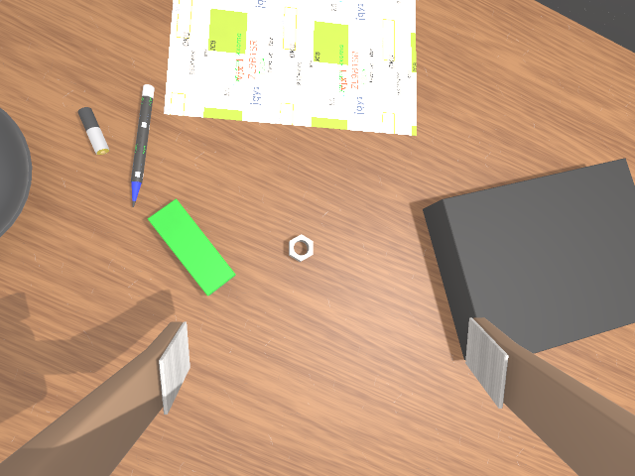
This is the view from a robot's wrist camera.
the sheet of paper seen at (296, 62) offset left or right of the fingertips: left by 1.5 centimeters
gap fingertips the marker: 37.6 centimeters
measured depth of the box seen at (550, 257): 45.8 centimeters
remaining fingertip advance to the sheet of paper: 39.1 centimeters
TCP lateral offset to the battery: left by 22.9 centimeters
